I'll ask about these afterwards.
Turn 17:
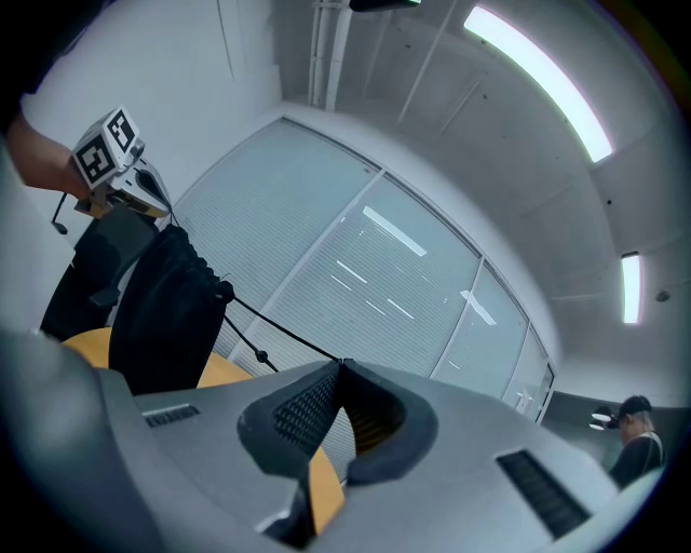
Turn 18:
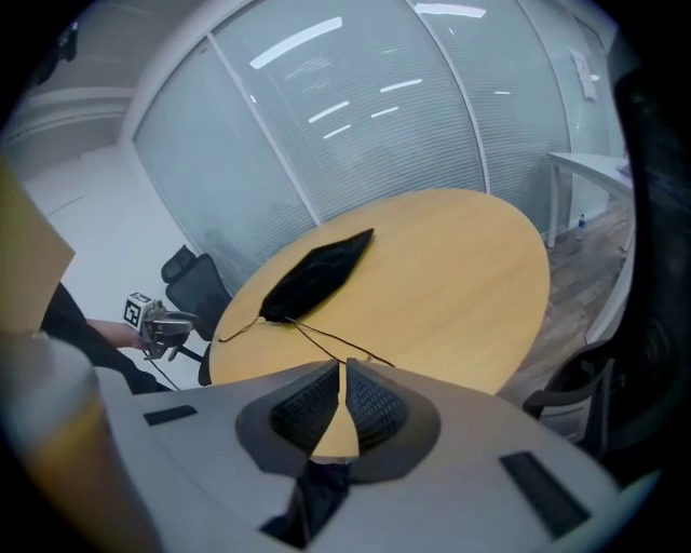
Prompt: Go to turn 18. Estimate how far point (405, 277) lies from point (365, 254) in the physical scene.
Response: 145 millimetres

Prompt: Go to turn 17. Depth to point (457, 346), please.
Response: 981 millimetres

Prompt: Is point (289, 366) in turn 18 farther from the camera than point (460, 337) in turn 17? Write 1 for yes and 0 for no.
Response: 0

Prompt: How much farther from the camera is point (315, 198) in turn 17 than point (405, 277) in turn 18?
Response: 729 millimetres

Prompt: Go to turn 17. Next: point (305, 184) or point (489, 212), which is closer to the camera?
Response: point (305, 184)

